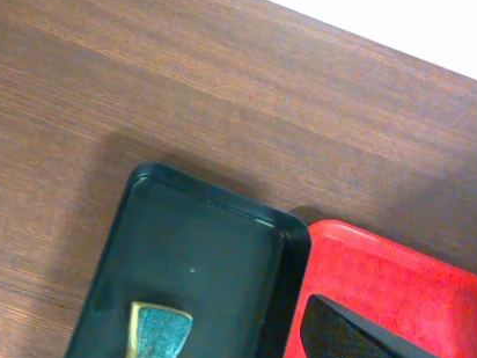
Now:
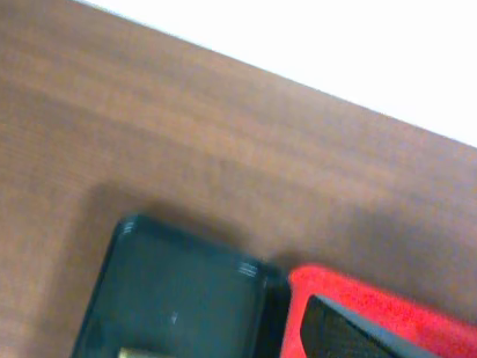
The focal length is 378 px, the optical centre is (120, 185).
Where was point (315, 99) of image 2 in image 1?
[345, 43]
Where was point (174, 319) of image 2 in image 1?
[190, 271]
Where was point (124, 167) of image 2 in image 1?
[139, 115]
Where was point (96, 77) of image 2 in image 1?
[110, 18]
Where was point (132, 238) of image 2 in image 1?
[146, 189]
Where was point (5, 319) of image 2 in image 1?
[17, 267]
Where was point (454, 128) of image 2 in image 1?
out of view
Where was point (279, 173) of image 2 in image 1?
[302, 123]
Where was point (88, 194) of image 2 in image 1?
[101, 142]
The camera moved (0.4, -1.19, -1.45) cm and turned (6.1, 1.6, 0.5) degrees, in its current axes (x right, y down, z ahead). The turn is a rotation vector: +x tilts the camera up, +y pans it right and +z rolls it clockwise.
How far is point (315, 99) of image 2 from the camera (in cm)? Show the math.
In image 1: (345, 43)
Lens distortion: small
Without the rotation = (345, 43) rotated by (-6.1, -1.6, -0.5) degrees = (323, 87)
Parallax in y = 87 − 99 = -12 px
Pixels from centre = 87 − 185 = -98 px
Depth = (focal length × move down − pixels from centre × move ahead) ÷ parallax = (378 × (-1.19) − (-98) × (-1.45)) ÷ (-12) = (-449.82 − 142.1) ÷ (-12) = -591.92 ÷ (-12) = 49.3 cm
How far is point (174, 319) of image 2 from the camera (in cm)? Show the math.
In image 1: (190, 271)
Lens distortion: small
Without the rotation = (190, 271) rotated by (-6.1, -1.6, -0.5) degrees = (182, 313)
Parallax in x = 182 − 174 = 8 px, too small to triangulate
Estimated depth ≈ 38.3 cm
